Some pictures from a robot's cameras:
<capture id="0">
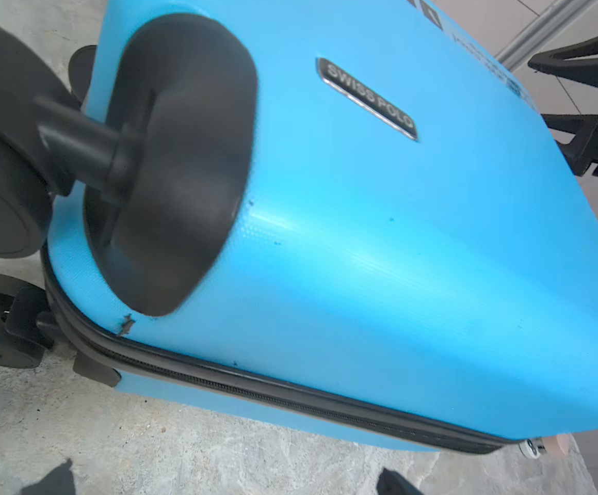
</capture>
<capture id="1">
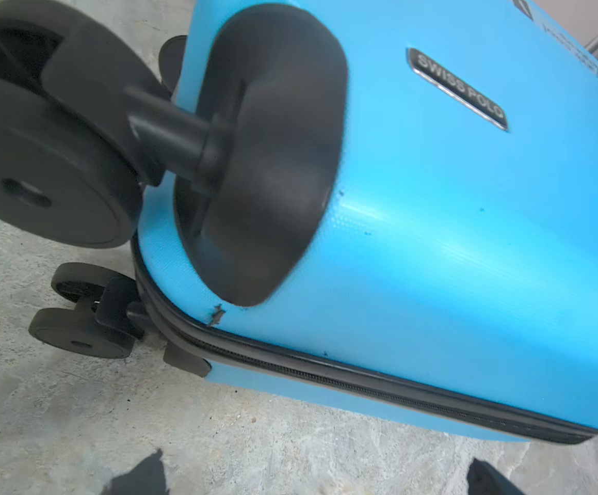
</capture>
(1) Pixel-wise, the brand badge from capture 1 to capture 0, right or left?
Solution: left
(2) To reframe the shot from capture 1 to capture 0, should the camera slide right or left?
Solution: right
